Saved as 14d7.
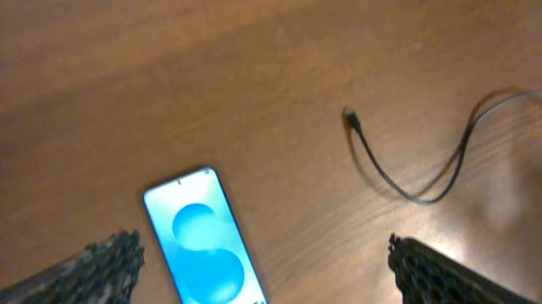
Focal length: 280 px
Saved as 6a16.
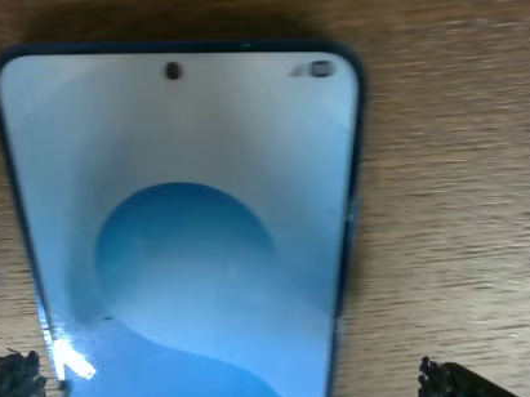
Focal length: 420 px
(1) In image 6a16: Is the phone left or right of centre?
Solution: Left
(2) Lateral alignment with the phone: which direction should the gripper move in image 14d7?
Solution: Left
